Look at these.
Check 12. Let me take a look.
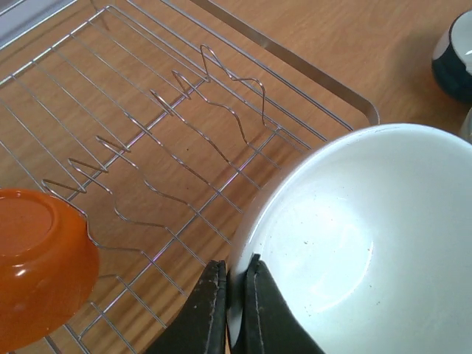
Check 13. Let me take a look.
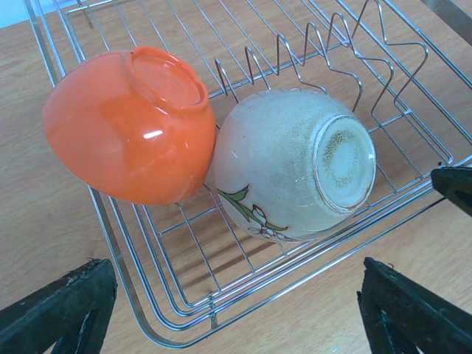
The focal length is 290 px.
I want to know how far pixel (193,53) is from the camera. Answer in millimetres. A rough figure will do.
353 mm
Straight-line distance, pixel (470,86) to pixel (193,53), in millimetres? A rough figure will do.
329 mm
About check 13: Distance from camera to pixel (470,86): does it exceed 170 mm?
Yes
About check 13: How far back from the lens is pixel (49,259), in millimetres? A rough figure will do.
255 mm
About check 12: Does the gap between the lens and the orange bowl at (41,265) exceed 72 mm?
Yes
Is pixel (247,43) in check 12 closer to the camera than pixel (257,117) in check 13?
No
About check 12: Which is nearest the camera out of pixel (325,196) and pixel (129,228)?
Pixel (325,196)
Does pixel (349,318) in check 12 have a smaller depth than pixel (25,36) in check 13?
Yes
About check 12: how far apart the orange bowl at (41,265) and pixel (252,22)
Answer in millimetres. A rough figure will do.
386 mm
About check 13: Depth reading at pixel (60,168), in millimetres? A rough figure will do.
289 mm
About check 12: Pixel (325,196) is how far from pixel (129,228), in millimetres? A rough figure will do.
229 mm
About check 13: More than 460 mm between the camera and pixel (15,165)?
No
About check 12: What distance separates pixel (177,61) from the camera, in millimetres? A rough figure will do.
384 mm
